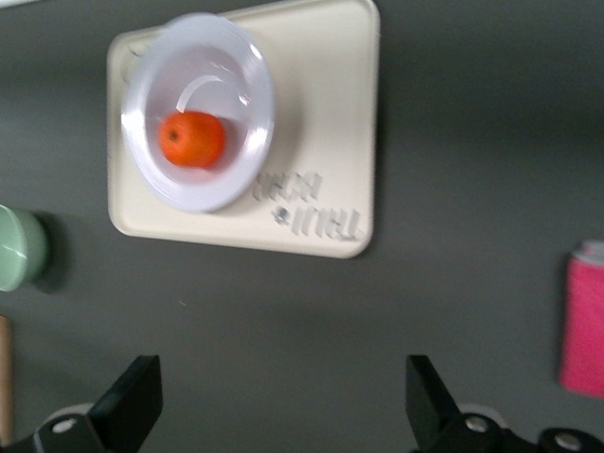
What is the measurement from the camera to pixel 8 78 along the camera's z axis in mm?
702

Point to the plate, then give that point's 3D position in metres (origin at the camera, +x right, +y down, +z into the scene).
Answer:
(246,81), at (-0.062, -0.162, 0.464)

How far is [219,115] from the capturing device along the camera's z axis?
1.659ft

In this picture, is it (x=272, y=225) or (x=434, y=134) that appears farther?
(x=272, y=225)

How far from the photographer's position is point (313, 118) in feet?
1.468

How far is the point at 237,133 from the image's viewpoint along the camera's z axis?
493 millimetres

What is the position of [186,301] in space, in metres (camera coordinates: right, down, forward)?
(-0.152, 0.098, 0.549)

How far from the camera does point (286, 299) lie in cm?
47.8

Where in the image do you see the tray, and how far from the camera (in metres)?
(331, 124), 0.437 metres

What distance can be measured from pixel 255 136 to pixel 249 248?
0.434ft

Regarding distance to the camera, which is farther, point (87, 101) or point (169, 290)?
point (87, 101)

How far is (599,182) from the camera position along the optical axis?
0.334 metres

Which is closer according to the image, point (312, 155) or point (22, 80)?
point (312, 155)

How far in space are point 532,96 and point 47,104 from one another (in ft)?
2.225

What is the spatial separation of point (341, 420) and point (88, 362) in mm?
423

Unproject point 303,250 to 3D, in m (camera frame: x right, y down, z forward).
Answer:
(0.002, 0.027, 0.461)

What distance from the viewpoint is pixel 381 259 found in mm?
423

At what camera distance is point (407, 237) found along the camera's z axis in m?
0.410

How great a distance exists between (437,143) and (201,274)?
0.325m
